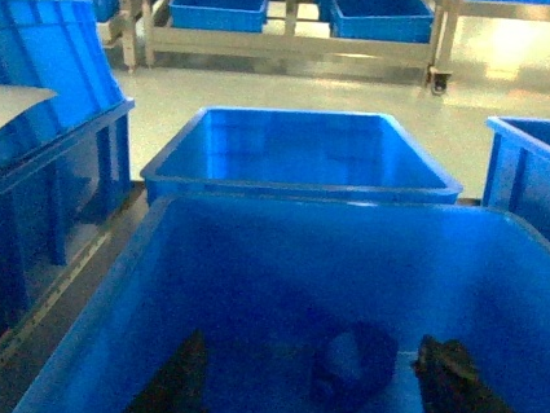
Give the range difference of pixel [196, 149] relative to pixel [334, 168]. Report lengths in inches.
approximately -4.6 inches
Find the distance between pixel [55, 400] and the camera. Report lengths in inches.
approximately 8.5 inches
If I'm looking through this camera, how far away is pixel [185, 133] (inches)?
approximately 27.7 inches
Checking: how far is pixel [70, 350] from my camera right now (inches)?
approximately 9.7 inches
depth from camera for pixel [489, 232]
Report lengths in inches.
approximately 18.1 inches
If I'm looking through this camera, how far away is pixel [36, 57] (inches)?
approximately 24.0 inches
